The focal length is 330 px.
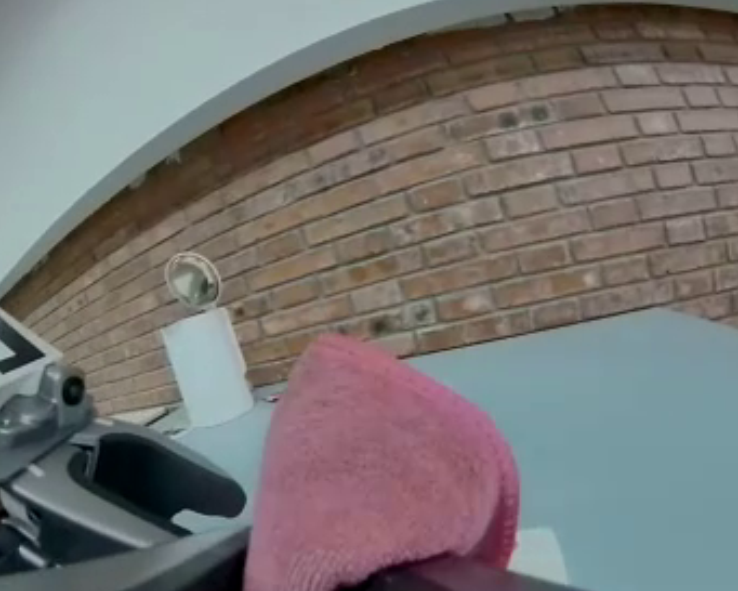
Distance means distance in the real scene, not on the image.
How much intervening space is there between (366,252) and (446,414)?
64.9cm

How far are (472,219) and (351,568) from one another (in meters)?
0.697

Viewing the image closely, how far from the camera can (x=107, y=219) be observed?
849mm

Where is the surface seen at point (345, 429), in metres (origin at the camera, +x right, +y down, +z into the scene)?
(-0.006, 0.038, 0.087)

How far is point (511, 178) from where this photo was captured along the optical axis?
671 millimetres

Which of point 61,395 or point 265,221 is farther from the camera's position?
point 265,221

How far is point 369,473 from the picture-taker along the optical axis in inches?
3.14

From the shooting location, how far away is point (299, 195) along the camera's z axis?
2.447 feet

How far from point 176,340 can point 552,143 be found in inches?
33.27

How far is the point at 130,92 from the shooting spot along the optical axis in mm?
661

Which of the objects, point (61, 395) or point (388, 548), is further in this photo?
point (61, 395)

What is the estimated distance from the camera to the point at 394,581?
0.198 ft

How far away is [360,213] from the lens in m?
0.726

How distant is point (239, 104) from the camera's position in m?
0.688

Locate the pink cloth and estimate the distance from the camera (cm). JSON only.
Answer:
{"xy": [375, 470], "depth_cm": 8.0}

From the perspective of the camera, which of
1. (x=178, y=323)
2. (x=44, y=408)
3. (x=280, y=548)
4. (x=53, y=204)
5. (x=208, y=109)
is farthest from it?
(x=53, y=204)

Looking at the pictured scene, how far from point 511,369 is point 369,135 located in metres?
0.549

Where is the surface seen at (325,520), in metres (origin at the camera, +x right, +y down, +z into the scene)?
(-0.009, 0.057, 0.071)
